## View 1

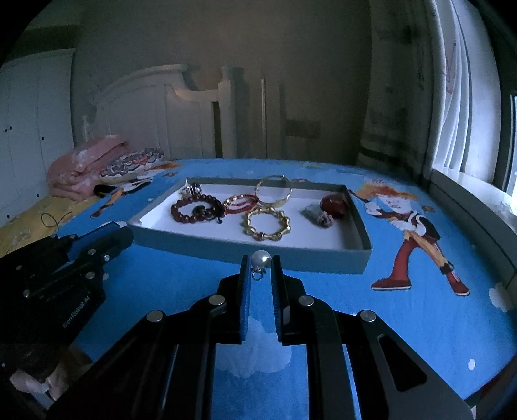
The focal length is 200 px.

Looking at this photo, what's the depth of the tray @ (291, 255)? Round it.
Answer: Around 19 centimetres.
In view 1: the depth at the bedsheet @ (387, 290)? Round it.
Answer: Around 16 centimetres.
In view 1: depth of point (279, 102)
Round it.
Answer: Around 90 centimetres.
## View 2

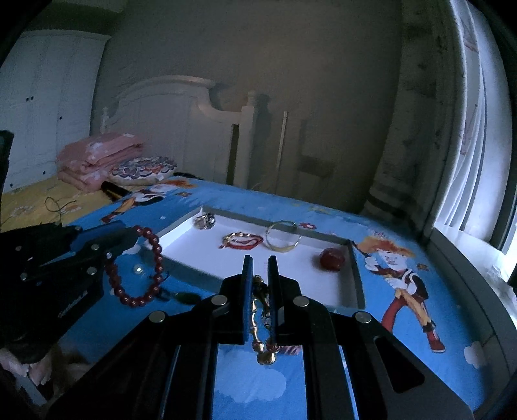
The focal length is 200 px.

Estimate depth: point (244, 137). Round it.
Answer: Around 100 centimetres.
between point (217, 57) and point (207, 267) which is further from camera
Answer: Point (217, 57).
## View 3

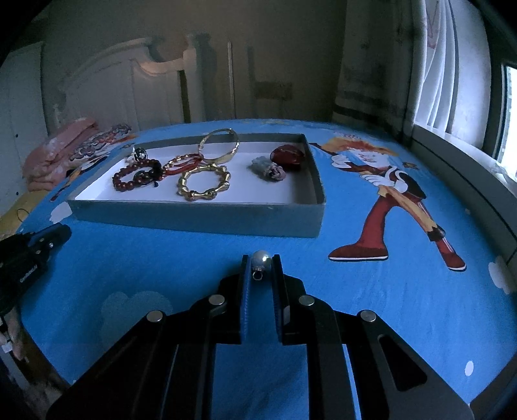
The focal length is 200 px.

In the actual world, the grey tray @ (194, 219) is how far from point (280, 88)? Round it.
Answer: Around 90 centimetres.
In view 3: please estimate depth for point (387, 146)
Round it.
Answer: Around 35 centimetres.
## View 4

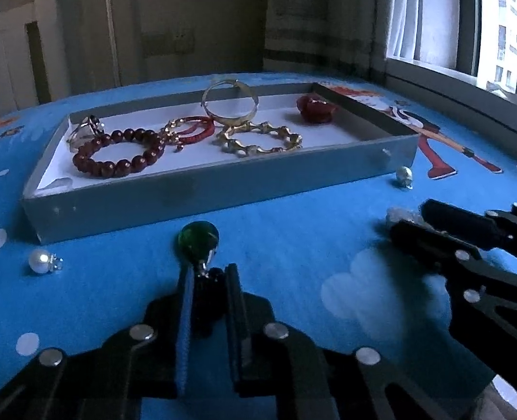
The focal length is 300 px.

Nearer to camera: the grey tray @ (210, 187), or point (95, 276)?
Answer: Point (95, 276).
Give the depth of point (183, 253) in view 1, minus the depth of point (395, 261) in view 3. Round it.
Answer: 9 centimetres.
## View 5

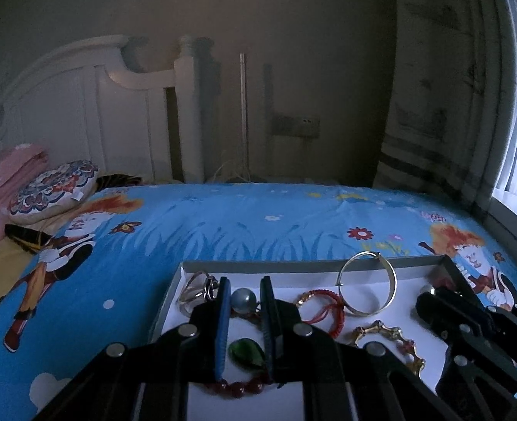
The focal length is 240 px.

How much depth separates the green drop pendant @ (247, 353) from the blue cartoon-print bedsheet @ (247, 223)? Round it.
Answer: Around 18 centimetres.
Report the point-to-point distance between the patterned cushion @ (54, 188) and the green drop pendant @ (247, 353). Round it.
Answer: Around 71 centimetres.
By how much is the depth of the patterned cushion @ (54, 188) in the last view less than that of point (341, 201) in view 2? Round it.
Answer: 50 centimetres.
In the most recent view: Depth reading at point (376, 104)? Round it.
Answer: Around 78 centimetres.
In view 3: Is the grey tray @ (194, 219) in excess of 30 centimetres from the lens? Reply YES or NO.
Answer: NO.
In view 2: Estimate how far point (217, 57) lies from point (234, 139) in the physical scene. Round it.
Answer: Around 56 centimetres.
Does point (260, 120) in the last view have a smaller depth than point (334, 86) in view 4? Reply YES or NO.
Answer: NO.
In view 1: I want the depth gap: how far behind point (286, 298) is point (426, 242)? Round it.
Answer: Around 14 centimetres.
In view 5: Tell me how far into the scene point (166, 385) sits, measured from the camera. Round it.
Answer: Around 4 centimetres.
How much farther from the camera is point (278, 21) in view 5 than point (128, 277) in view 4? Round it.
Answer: 53 centimetres.
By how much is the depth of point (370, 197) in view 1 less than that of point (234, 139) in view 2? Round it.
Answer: 70 centimetres.
